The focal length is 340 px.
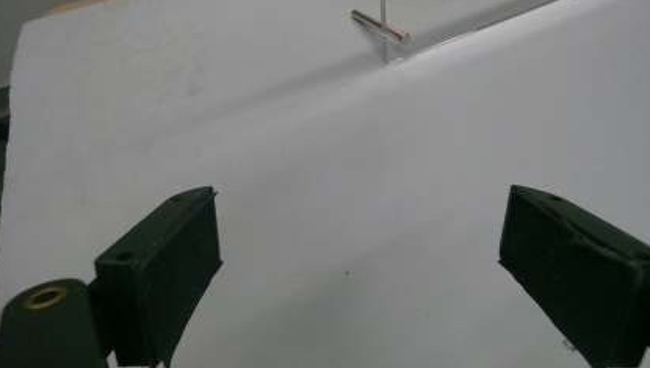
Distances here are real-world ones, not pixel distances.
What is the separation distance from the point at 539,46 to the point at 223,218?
241 mm

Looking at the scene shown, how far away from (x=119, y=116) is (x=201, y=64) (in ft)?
0.224

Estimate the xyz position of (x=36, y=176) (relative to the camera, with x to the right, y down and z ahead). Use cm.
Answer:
(-17.1, -0.5, 19.9)

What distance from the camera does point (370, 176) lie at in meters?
0.183

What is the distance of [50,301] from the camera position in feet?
0.200

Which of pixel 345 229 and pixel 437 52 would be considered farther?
pixel 437 52

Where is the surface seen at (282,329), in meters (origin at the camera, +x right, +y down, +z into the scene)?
(-0.018, 0.060, 0.140)

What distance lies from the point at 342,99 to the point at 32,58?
262 mm

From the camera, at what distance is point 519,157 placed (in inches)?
7.22

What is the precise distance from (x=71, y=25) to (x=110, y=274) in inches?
13.57

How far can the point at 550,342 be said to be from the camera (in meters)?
0.131

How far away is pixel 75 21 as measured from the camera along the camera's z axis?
30.7cm

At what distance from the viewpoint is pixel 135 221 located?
17.6 cm

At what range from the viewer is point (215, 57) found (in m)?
0.257

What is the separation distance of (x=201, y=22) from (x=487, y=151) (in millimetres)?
250

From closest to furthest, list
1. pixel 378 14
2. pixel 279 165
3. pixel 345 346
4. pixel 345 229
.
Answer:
1. pixel 345 346
2. pixel 345 229
3. pixel 279 165
4. pixel 378 14

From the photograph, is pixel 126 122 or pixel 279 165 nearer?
pixel 279 165

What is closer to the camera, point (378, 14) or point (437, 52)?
point (437, 52)

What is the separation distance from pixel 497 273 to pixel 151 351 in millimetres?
137

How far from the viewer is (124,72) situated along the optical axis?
0.254m

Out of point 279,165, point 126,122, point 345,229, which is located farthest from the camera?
point 126,122

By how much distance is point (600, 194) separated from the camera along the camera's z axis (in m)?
0.167

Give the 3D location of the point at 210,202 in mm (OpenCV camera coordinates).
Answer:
(-30, 5, 89)
